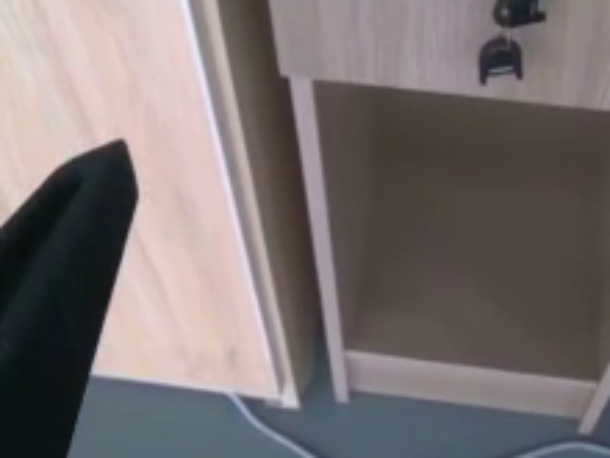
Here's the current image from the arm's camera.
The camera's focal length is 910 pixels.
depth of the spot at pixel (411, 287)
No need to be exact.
37 inches.
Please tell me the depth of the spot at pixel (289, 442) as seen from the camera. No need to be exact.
39 inches.
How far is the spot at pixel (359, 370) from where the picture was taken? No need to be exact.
37 inches.
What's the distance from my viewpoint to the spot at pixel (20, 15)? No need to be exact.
20 inches.
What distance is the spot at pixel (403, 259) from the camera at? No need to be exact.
38 inches.
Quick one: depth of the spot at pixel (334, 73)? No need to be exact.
21 inches.
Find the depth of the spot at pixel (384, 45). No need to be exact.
20 inches.
